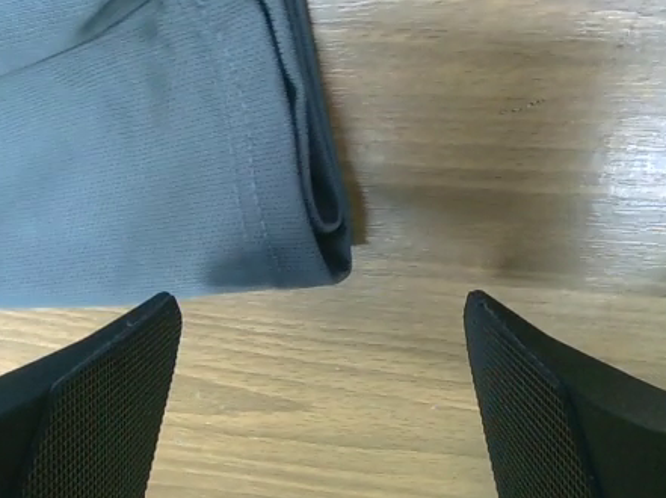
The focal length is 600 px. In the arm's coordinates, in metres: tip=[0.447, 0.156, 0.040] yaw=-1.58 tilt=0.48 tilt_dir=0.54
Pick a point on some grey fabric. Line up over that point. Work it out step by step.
Grey fabric: pixel (91, 124)
Where the gripper would land: (336, 270)
Error right in the image ≈ -0.071 m
Error up in the image ≈ 0.036 m
Image right, in the arm's axes = (cos(yaw), sin(yaw)) = (cos(-1.58), sin(-1.58)) = (-0.009, -1.000)
Image up, in the arm's axes = (-sin(yaw), cos(yaw)) = (1.000, -0.009)
Move = error right * image right + error up * image up = -0.071 * (-0.009, -1.000) + 0.036 * (1.000, -0.009) = (0.037, 0.071) m
Target = tip + move = (0.447, 0.156) + (0.037, 0.071) = (0.484, 0.227) m
Distance to move = sqrt(0.037^2 + 0.071^2) = 0.080 m
Lined up to begin with (within 0.02 m)? 0.080 >= 0.02, so no
